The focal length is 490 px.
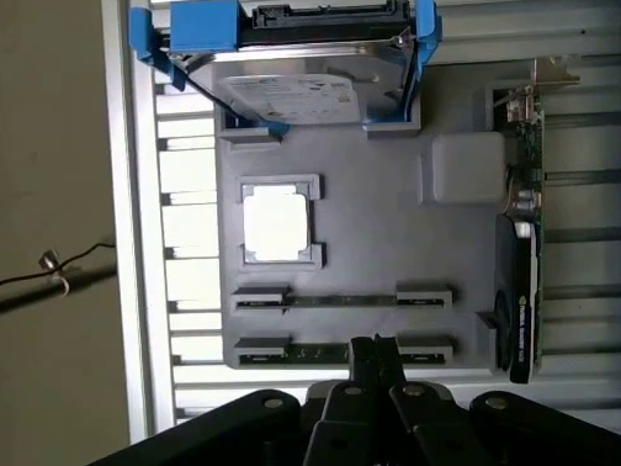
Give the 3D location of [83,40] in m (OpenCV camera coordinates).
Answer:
(-0.573, -0.487, 1.230)

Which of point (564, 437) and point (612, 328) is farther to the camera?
point (612, 328)

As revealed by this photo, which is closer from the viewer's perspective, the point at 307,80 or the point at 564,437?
the point at 564,437

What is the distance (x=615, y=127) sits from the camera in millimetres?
314

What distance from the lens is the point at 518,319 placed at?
25.6 centimetres

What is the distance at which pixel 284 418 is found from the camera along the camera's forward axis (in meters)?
0.101

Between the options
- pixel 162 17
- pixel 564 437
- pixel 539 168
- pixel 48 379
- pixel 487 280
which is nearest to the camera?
pixel 564 437

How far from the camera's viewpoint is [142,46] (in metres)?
0.182

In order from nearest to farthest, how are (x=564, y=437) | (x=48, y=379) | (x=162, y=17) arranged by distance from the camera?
(x=564, y=437), (x=162, y=17), (x=48, y=379)

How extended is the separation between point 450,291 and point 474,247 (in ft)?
0.125

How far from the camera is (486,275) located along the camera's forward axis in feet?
1.065

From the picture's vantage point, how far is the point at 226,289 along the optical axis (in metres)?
0.351

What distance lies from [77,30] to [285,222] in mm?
1185

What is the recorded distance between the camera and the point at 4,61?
127.4 cm

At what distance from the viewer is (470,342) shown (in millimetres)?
330

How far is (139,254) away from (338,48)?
9.61 inches

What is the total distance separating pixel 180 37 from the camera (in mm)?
185

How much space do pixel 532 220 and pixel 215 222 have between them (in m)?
0.213

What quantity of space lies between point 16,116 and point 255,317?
1231 millimetres

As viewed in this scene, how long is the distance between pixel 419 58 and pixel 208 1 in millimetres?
87

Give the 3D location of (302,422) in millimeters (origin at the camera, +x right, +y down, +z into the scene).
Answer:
(-2, 41, 107)

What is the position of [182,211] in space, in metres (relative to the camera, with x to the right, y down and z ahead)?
(-0.092, -0.016, 0.358)
